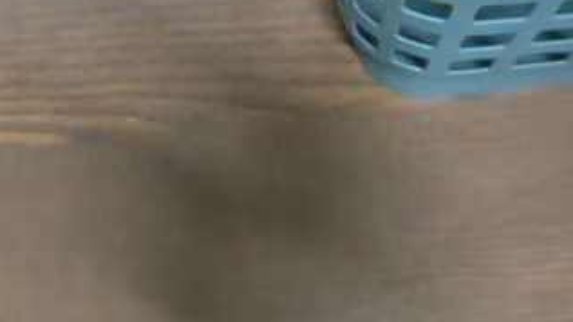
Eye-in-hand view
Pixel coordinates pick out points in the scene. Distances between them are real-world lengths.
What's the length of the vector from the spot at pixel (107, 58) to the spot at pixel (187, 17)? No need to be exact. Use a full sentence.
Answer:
The spot at pixel (107, 58) and the spot at pixel (187, 17) are 6 cm apart.
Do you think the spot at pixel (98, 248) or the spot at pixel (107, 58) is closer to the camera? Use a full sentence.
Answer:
Checking the spot at pixel (98, 248) against the spot at pixel (107, 58), the one with less depth is the spot at pixel (98, 248).
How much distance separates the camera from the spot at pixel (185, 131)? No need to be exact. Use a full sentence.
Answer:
The estimated depth of the spot at pixel (185, 131) from the camera is 34 cm.
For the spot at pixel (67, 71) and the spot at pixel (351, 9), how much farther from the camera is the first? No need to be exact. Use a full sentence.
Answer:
Along the optical axis, the spot at pixel (67, 71) lies beyond the spot at pixel (351, 9) by 6 cm.
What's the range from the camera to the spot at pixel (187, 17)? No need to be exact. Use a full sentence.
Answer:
The spot at pixel (187, 17) appears at a camera distance of 37 cm.
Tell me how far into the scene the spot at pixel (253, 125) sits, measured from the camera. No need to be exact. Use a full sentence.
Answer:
The spot at pixel (253, 125) appears at a camera distance of 34 cm.
